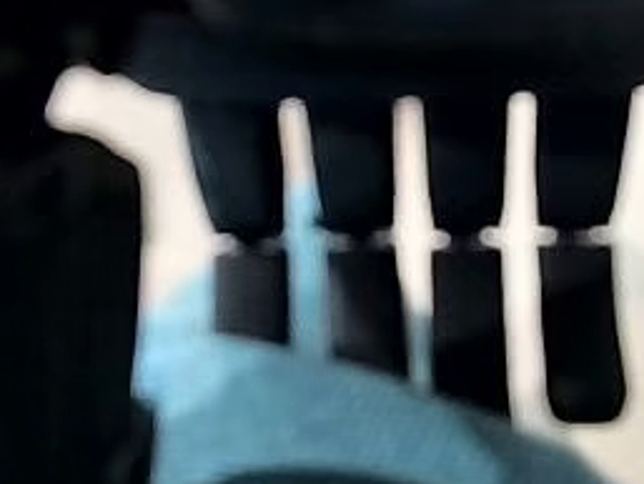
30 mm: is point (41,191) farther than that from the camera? Yes
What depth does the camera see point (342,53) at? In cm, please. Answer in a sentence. Measured from the camera, point (342,53) is 7.8 cm away.
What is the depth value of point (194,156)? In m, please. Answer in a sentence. Looking through the camera, point (194,156) is about 0.121 m away.
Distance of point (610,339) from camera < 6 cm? No
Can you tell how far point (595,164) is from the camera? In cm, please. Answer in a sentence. The distance from the camera to point (595,164) is 10.7 cm.
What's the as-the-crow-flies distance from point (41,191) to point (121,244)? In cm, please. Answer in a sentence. The distance separating point (41,191) and point (121,244) is roughly 1.1 cm.
